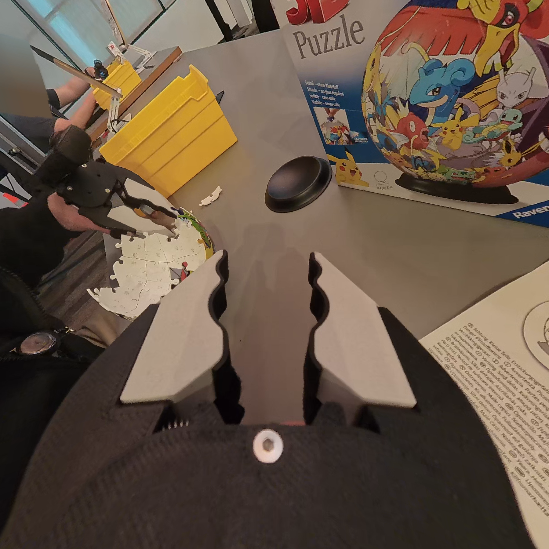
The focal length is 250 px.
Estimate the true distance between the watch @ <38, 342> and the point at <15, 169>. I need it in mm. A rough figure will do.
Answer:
1871mm
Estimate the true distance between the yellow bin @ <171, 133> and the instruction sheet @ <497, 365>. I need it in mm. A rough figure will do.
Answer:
503mm
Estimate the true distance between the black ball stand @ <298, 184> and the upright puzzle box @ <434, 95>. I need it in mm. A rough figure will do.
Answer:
164mm
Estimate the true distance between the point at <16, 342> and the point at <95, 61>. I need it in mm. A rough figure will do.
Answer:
2322mm
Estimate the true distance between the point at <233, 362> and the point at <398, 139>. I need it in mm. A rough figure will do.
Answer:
232mm
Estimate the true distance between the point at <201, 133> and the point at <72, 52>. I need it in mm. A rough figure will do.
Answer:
4950mm
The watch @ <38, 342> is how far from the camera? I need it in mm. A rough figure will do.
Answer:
252mm
